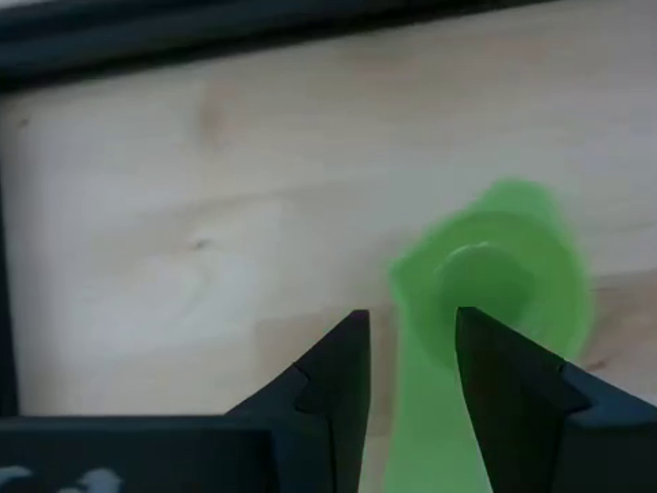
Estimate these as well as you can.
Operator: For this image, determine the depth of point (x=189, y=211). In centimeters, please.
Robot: Approx. 16.0 centimeters
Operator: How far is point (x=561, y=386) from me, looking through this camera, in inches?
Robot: Approx. 2.5 inches
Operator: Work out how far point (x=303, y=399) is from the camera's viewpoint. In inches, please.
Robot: Approx. 2.5 inches
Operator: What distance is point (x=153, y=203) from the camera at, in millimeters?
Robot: Approx. 163 millimeters
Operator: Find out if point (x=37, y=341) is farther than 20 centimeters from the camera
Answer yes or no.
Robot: No
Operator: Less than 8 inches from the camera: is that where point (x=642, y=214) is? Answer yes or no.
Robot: Yes
